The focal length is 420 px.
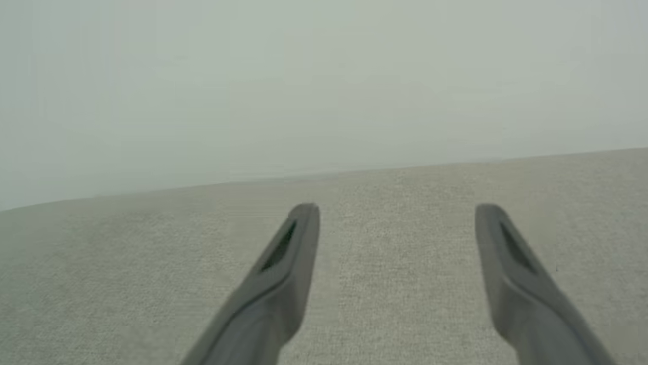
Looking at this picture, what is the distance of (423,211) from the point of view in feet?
1.291

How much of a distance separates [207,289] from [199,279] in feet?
0.062

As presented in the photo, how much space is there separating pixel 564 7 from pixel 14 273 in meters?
0.707

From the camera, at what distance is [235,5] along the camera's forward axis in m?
0.649

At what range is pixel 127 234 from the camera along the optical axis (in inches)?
19.24

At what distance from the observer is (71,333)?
341 millimetres

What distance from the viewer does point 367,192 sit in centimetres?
46.0

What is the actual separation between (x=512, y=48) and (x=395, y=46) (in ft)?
0.543

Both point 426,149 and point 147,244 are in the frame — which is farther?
point 426,149

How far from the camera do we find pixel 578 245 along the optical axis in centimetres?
29.6

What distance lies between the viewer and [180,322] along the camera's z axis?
1.052 ft

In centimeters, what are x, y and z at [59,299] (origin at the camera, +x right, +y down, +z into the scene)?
(-22.5, 10.1, 38.9)

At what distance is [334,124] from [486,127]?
0.784 feet

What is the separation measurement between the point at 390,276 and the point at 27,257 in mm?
404

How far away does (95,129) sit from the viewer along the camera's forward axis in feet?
2.666

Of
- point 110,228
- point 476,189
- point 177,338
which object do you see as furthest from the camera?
point 110,228

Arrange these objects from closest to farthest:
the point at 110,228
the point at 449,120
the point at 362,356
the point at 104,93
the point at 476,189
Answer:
1. the point at 362,356
2. the point at 476,189
3. the point at 110,228
4. the point at 449,120
5. the point at 104,93

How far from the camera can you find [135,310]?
1.138 ft

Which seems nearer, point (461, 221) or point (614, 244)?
point (614, 244)

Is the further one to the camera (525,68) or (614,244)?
(525,68)

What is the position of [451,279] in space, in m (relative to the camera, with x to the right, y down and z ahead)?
(0.092, 0.071, 0.294)

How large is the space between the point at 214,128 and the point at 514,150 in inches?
19.39

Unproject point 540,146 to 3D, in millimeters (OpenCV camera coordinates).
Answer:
(328, -56, 600)
